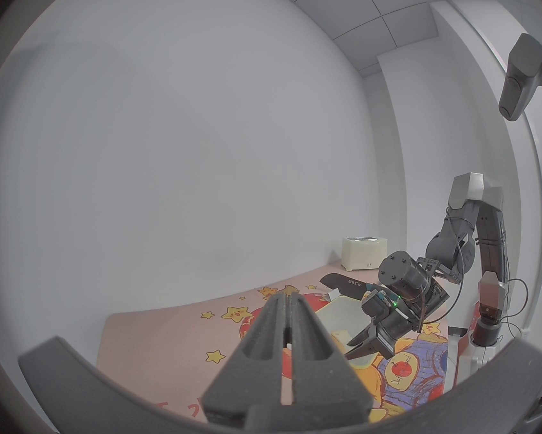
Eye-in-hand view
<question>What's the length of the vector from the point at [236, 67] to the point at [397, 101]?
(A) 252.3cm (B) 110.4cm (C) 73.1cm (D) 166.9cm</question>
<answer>D</answer>
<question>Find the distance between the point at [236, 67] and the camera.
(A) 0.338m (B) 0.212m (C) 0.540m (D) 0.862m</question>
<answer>C</answer>
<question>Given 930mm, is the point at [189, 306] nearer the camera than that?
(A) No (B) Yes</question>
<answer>B</answer>
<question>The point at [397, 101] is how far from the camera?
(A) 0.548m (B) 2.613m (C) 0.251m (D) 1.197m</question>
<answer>D</answer>
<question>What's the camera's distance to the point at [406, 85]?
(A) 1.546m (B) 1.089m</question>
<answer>B</answer>
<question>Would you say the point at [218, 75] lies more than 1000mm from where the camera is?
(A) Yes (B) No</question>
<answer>B</answer>
